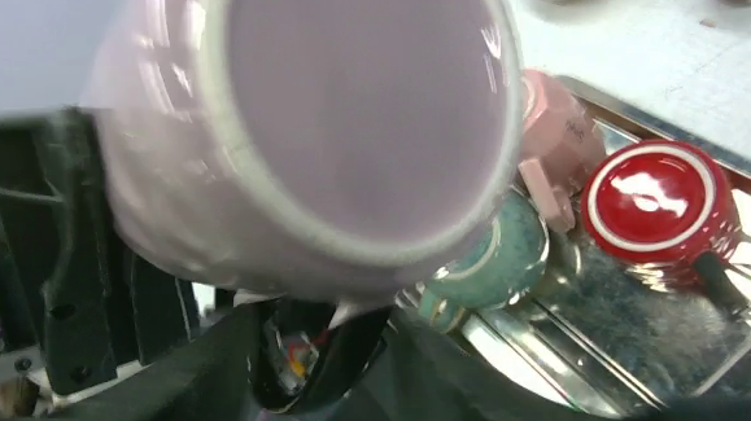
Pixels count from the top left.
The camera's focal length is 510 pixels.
### If the red mug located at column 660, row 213 were slid sideways to the nearer side edge of the photo, which edge would it reach, left or right?
Options: left | right
right

### To come at the red mug from its side facing the gripper, should you approach it from its right or left, in the camera's view?
Options: right | left
left

